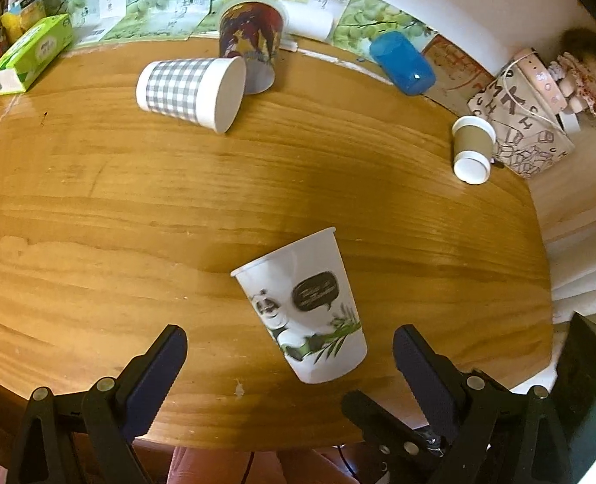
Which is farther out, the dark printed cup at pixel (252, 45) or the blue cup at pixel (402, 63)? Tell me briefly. The blue cup is deeper.
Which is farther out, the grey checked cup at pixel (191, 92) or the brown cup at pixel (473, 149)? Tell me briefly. The brown cup is deeper.
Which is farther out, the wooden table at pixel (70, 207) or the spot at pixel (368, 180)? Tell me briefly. The spot at pixel (368, 180) is deeper.
